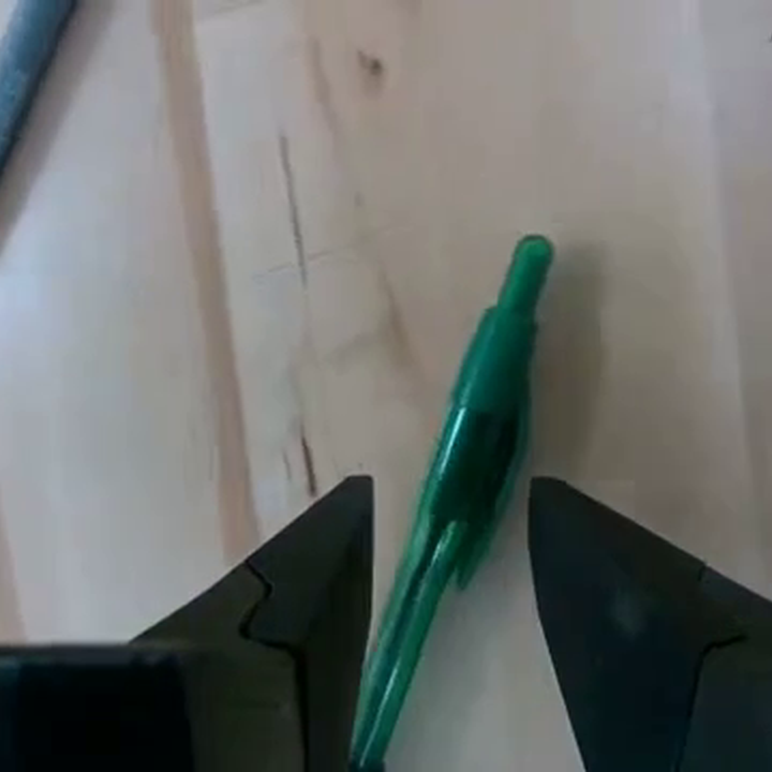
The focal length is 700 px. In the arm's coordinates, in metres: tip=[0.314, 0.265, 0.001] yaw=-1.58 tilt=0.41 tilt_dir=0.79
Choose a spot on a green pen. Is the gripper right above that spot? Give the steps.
Green pen: pixel (464, 464)
Spot straight below the gripper: (468, 507)
Gap right in the picture ≈ -0.001 m
Gap up in the picture ≈ 0.007 m
Picture right, in the arm's axes = (cos(yaw), sin(yaw)) = (cos(-1.58), sin(-1.58)) = (-0.009, -1.000)
Picture up, in the arm's axes = (-sin(yaw), cos(yaw)) = (1.000, -0.009)
Move = gap right * picture right + gap up * picture up = -0.001 * (-0.009, -1.000) + 0.007 * (1.000, -0.009) = (0.007, 0.001) m
Target = tip + move = (0.314, 0.265) + (0.007, 0.001) = (0.321, 0.266) m
Length of the move = sqrt(0.007^2 + 0.001^2) = 0.007 m
Lined up (within 0.02 m)? 0.007 < 0.02, so yes
